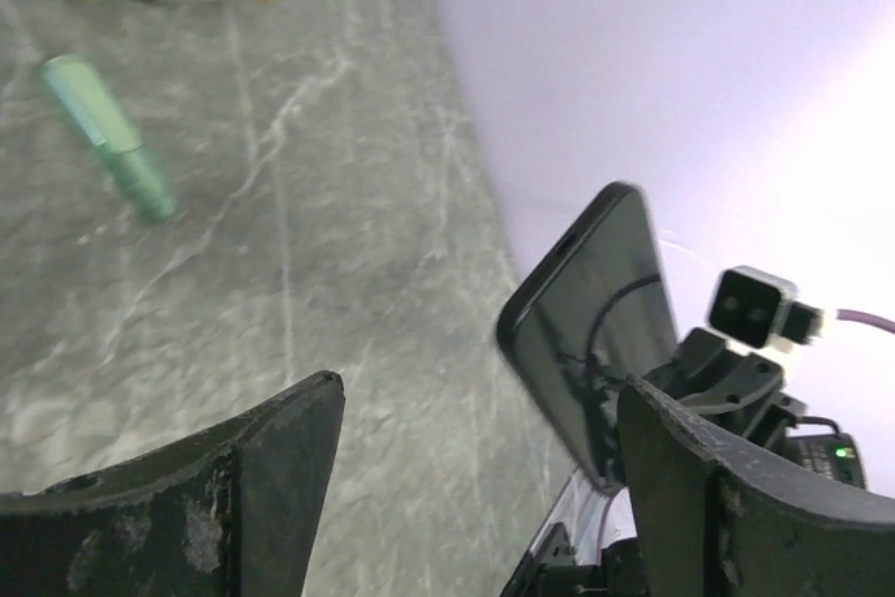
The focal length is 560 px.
Q1. How wide is the green tube, for grasping purposes? Measure in millimetres. Roughly is fine.
A1. 22

Q2. Estimate the camera's range to the phone. Measure in millimetres. Roughly is fine.
A2. 190

